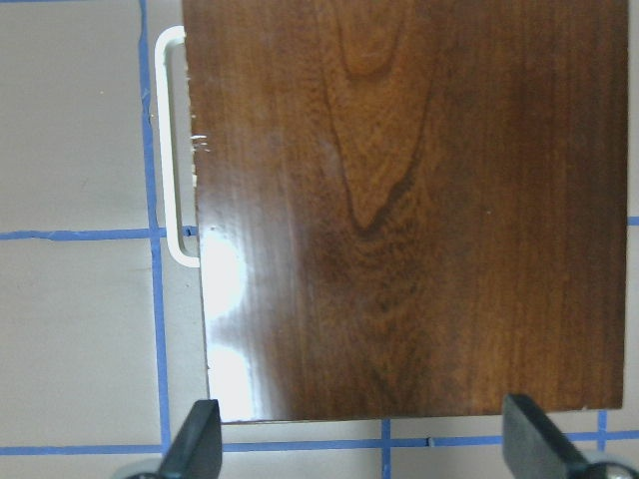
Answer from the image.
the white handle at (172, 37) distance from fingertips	276 mm
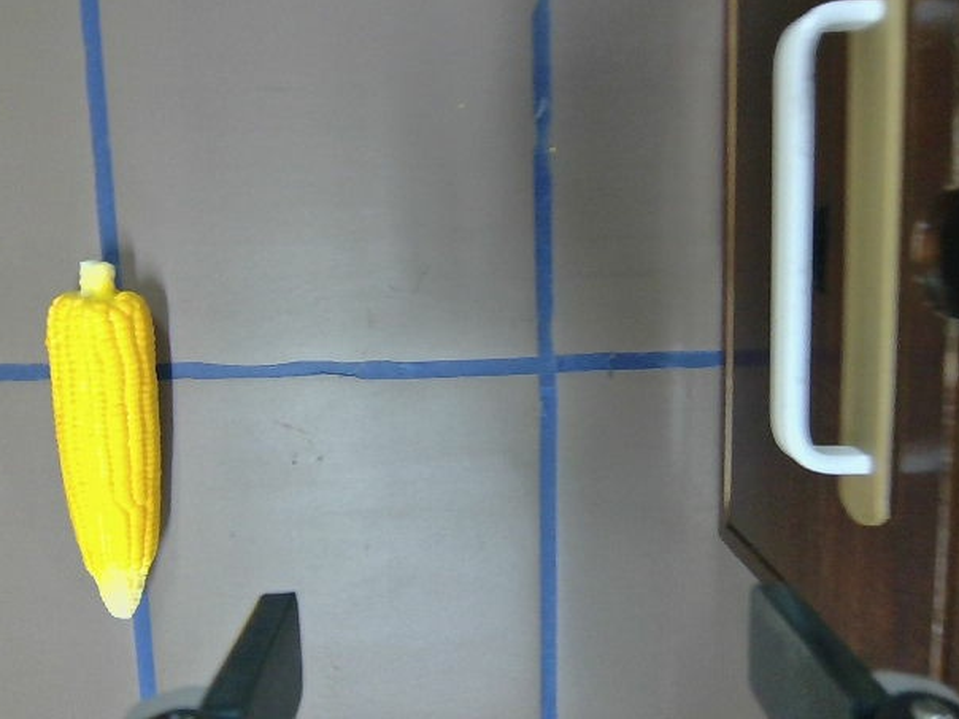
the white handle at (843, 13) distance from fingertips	223 mm
